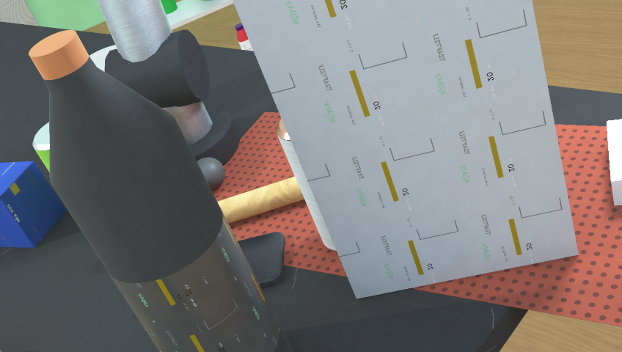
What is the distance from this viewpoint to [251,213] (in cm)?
79.9

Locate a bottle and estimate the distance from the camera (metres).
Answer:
(149,210), 0.489 metres

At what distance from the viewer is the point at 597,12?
2.359 metres

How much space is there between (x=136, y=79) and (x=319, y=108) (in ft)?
1.146

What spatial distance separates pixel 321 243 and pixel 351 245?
11.1cm

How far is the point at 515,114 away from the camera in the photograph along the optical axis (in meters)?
0.553

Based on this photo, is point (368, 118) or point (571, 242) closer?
point (368, 118)

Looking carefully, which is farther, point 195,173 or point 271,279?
point 271,279

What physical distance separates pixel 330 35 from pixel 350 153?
0.313ft

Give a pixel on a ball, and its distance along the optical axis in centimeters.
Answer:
[212, 171], 85.2 centimeters

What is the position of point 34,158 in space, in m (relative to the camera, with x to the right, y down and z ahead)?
(-0.376, -0.023, 1.085)

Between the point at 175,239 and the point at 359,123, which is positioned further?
the point at 359,123

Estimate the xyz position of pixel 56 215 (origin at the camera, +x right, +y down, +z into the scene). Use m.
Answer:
(-0.297, 0.046, 0.930)

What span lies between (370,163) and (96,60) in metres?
0.512

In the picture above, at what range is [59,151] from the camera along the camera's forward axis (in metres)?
0.480

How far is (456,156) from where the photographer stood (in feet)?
1.890

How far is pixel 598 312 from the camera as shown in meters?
0.577

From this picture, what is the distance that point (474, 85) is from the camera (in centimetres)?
54.1

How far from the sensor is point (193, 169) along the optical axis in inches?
20.28
